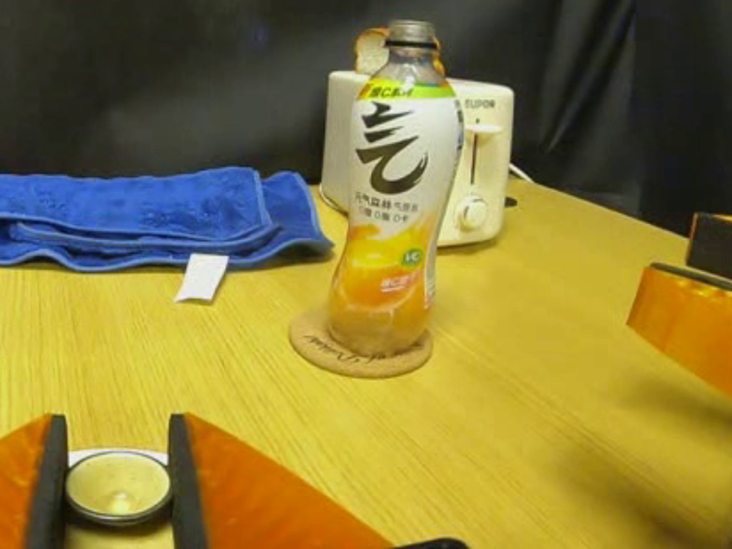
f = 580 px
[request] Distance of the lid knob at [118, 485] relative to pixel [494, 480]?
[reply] approximately 19.6 centimeters
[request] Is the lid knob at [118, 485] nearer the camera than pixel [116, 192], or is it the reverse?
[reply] the lid knob at [118, 485]
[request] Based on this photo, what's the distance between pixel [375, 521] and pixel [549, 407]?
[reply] approximately 15.2 centimeters
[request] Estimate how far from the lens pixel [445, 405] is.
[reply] approximately 32.6 centimeters
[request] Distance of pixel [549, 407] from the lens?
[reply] approximately 33.5 centimeters
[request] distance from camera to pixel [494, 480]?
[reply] approximately 26.6 centimeters
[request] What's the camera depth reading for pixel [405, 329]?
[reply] approximately 35.5 centimeters
